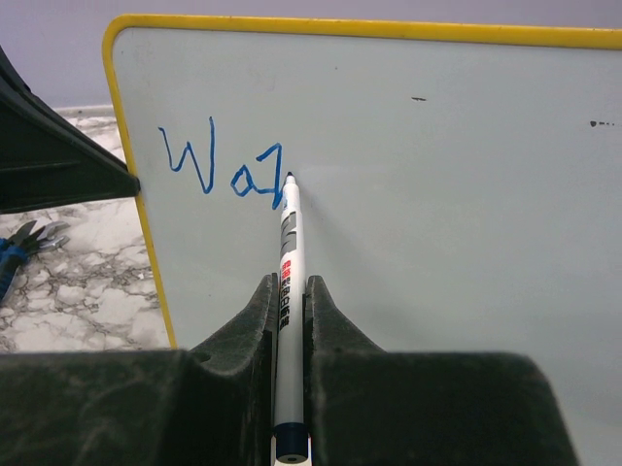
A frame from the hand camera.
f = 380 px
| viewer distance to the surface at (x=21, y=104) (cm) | 20.1 |
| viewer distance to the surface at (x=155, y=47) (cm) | 19.4 |
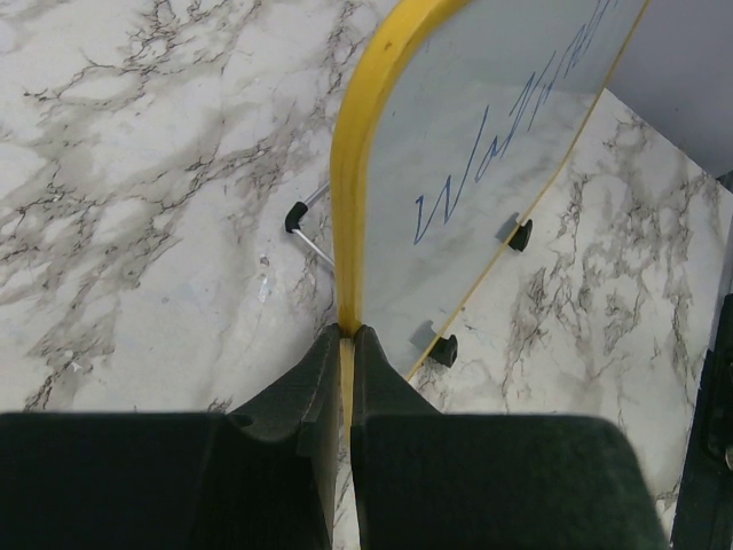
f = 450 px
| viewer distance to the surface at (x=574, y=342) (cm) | 41.6 |
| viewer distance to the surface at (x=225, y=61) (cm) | 38.4 |
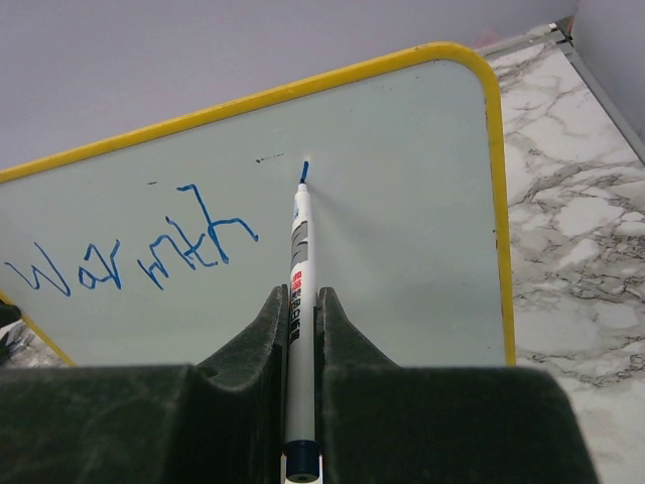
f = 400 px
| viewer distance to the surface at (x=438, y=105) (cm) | 15.4 |
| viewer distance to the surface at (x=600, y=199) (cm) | 38.7 |
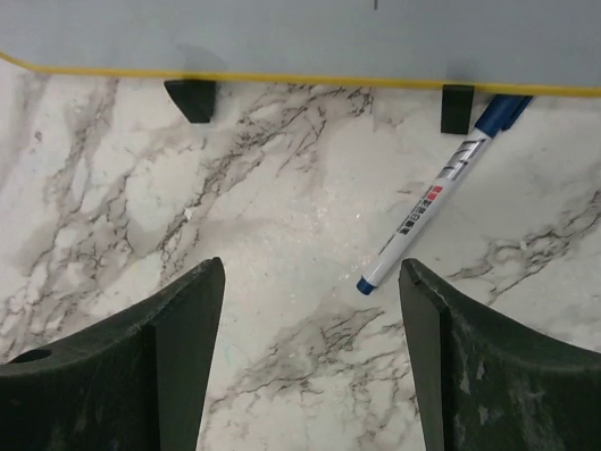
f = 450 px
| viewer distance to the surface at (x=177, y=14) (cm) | 18.9 |
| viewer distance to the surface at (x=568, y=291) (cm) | 20.3 |
